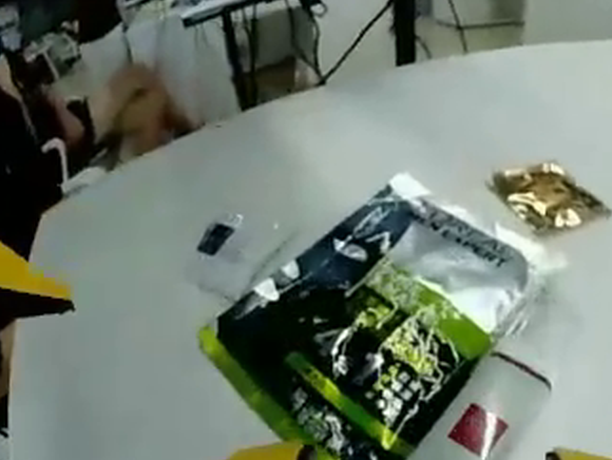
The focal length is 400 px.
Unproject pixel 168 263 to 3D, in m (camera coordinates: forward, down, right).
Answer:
(0.249, 0.019, -0.090)

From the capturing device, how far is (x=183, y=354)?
193 millimetres

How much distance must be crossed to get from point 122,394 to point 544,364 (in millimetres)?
206

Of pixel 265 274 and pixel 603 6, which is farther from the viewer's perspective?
pixel 603 6

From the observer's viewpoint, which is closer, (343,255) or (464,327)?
(464,327)

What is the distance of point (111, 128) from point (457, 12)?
9.615 feet

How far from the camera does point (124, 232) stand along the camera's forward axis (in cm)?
28.9

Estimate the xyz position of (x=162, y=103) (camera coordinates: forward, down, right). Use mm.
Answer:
(1415, -474, -566)

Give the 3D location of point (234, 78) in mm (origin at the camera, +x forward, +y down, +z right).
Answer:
(1558, -610, -318)

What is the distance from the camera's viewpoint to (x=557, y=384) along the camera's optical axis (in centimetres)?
13.4

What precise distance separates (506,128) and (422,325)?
210mm

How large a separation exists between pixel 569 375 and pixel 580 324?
0.030 meters

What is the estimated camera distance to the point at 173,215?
28.9cm

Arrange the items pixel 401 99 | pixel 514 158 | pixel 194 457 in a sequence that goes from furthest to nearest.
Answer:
pixel 401 99 > pixel 514 158 > pixel 194 457

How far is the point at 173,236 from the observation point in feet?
0.884

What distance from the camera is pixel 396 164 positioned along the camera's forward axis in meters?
0.278

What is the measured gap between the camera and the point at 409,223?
0.226 m

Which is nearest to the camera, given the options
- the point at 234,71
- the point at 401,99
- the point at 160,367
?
the point at 160,367

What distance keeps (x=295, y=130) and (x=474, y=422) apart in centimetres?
29.0

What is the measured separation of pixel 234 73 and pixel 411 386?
1.571m

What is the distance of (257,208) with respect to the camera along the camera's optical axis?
0.270 metres

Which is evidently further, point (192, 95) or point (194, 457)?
point (192, 95)

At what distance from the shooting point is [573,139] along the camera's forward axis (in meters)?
0.269
